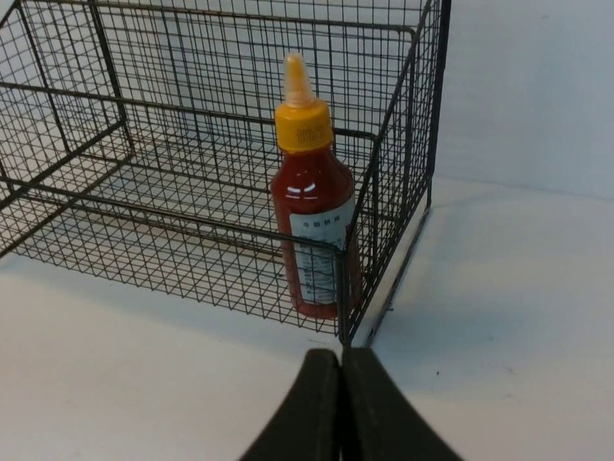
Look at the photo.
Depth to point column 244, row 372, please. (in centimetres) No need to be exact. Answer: 42 cm.
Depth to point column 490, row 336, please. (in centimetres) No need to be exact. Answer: 43 cm.
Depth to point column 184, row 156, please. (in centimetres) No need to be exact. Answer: 69 cm.
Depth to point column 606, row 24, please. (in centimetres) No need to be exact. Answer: 47 cm.
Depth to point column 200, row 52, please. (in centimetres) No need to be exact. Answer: 63 cm.
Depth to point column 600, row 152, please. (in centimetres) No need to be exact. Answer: 53 cm.
